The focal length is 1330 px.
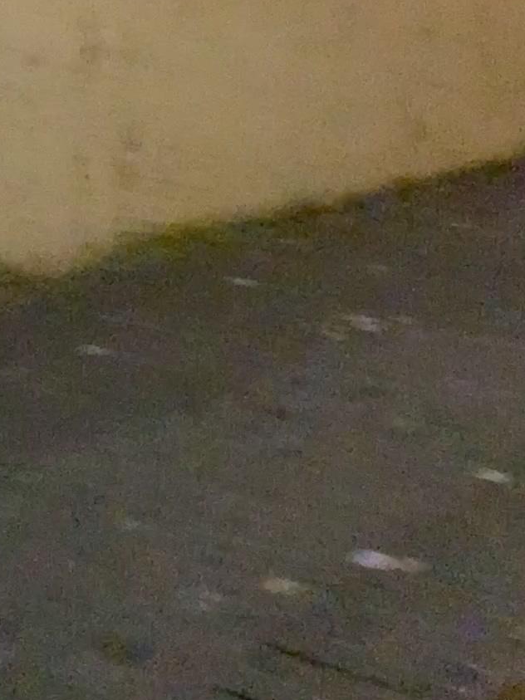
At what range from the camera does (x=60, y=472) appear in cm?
405

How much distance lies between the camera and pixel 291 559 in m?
3.61

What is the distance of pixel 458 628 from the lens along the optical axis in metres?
3.29

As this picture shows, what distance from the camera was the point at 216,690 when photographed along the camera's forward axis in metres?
2.95

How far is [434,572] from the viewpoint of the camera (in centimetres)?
359

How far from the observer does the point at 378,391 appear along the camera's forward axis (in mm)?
4906

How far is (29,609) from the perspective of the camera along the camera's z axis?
10.6 ft
